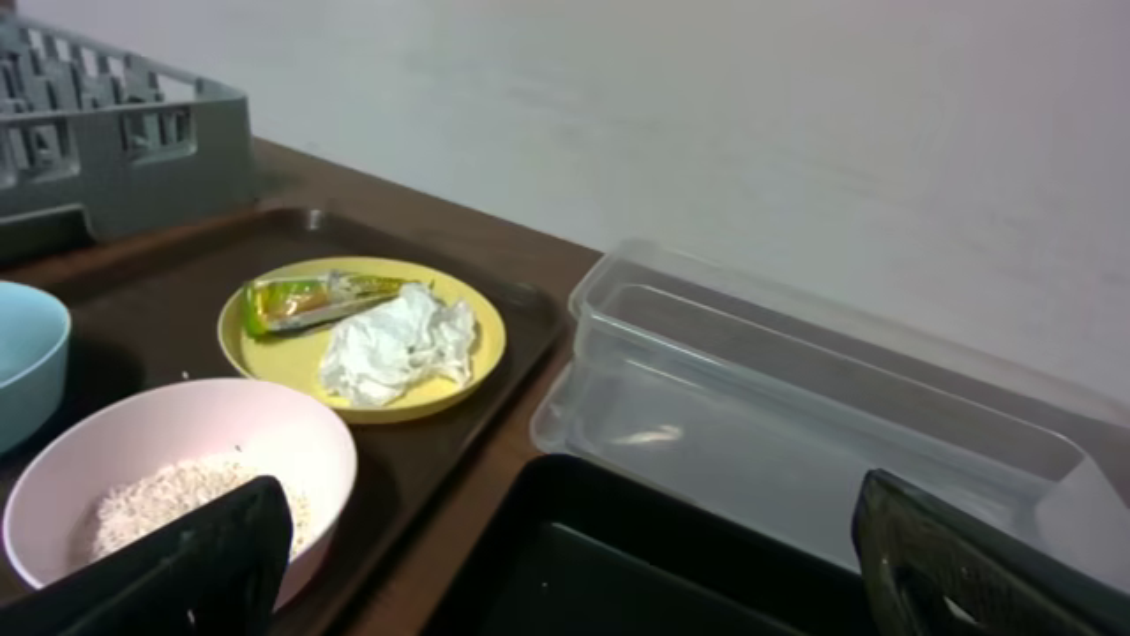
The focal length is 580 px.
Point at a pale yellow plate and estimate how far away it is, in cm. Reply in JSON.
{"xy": [279, 361], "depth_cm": 35.9}
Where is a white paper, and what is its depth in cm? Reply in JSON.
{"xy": [401, 343], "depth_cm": 37.1}
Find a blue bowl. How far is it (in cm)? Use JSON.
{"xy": [32, 311], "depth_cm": 29.8}
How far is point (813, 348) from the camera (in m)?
0.379
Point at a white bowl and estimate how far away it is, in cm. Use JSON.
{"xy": [182, 423], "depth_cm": 26.3}
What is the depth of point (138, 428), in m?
0.253
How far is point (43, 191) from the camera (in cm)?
39.6
